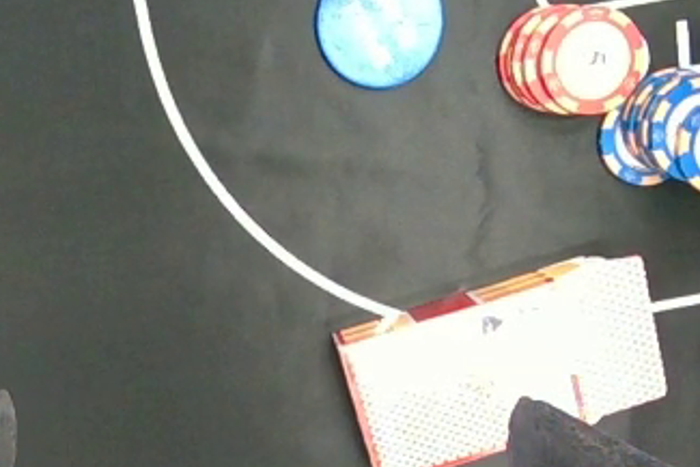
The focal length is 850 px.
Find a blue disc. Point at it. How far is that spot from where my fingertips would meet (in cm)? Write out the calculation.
Where the fingertips would meet: pixel (260, 415), depth ≈ 14.9 cm
Blue disc: pixel (380, 16), depth ≈ 32.1 cm
Ahead = object depth − fingertip depth = 32.1 − 14.9 = 17.2 cm
Right of the fingertips ≈ 4.4 cm
Down from the fingertips ≈ -13.1 cm
Straight-line distance = √(ahead² + right² + down²) = √(17.2² + 4.4² + (-13.1)²) = 22.1 cm
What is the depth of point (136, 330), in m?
0.351
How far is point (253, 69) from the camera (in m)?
0.328
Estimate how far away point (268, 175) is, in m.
0.338
